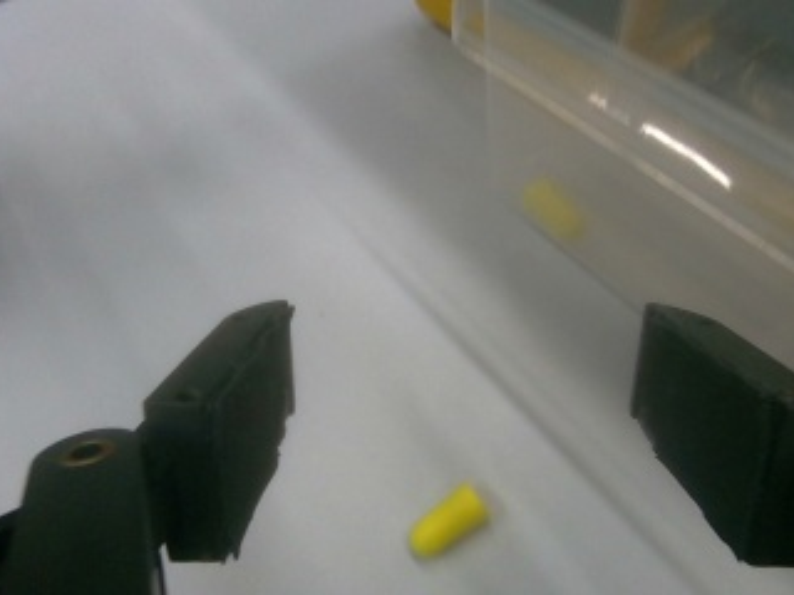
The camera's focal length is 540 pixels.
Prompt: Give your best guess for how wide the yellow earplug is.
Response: 11 mm

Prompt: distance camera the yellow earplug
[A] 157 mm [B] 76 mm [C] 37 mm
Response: A

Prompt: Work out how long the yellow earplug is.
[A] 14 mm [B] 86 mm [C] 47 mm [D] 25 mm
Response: D

